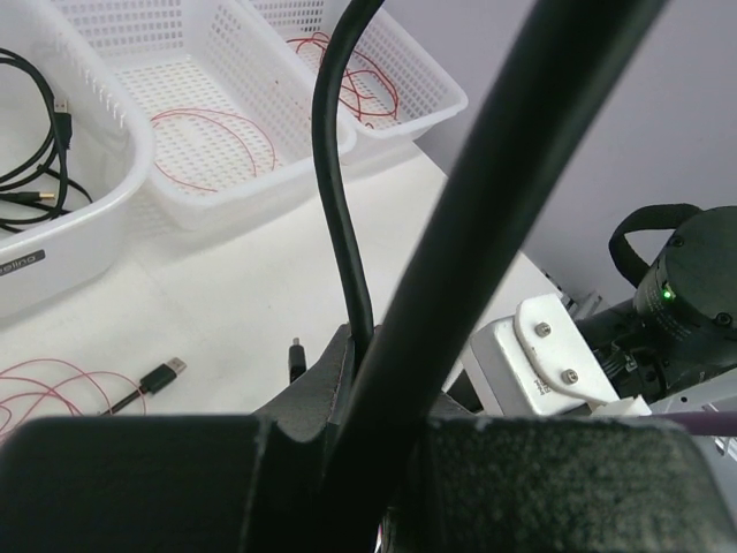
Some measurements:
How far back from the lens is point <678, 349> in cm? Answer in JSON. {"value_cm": 21.0}
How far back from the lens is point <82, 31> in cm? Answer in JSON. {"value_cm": 55.4}
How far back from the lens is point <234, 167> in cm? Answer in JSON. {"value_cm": 60.2}
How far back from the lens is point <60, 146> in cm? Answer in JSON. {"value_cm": 44.7}
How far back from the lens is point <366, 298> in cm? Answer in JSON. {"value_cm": 12.5}
